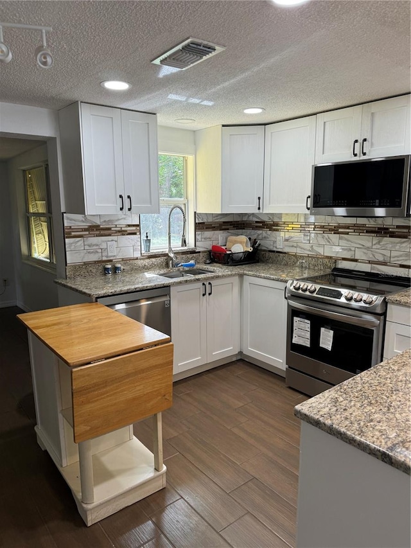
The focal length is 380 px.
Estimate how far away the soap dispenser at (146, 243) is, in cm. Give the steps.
Edges: (146, 231), (146, 252)
Physical size ≈ 21.0 cm
Apparent size = 252 - 231 = 21 px
Distance from the camera = focal length · physical size / apparent size = 380 · 21.0 / 21 = 380.0 cm
